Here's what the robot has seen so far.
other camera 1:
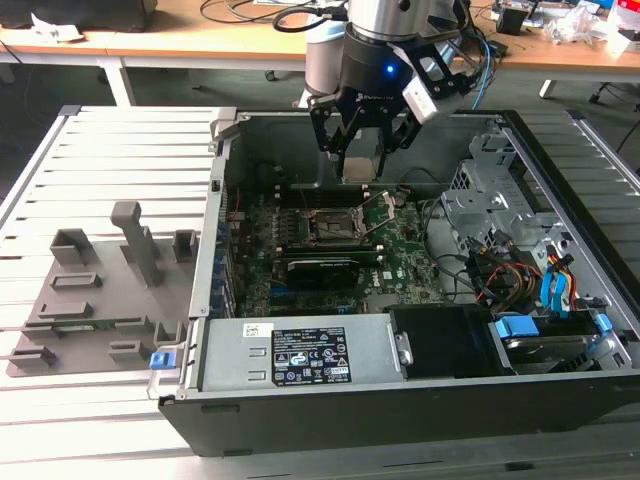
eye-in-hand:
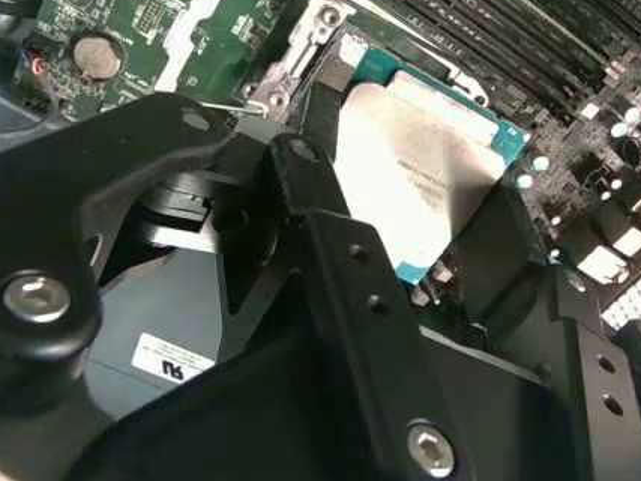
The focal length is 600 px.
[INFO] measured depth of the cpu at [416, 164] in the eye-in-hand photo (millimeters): 141
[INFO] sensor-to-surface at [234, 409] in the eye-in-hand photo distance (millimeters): 67
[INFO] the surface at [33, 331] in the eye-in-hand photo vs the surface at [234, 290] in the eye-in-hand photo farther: surface at [234, 290] in the eye-in-hand photo
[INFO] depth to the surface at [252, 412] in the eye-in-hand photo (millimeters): 68
